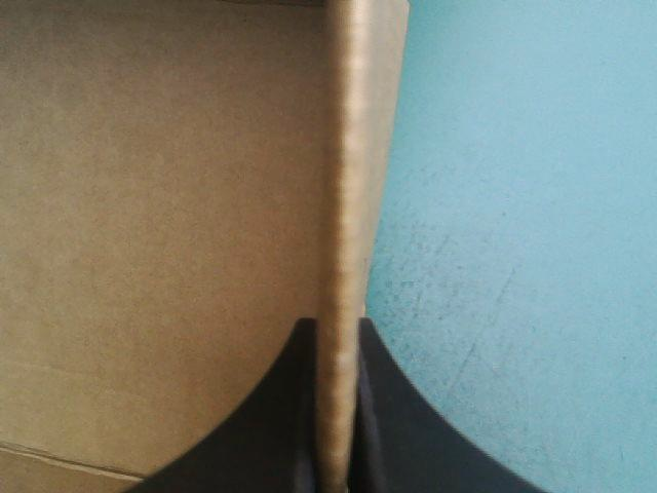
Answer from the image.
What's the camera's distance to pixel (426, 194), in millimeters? Approximately 342 millimeters.
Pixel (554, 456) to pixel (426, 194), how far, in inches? Approximately 6.8 inches.
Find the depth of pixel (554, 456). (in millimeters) Approximately 293 millimeters.
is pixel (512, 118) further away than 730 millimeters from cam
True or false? False.
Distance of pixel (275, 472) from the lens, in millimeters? Approximately 62 millimeters.
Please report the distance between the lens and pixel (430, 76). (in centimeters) Approximately 35.6 centimeters.
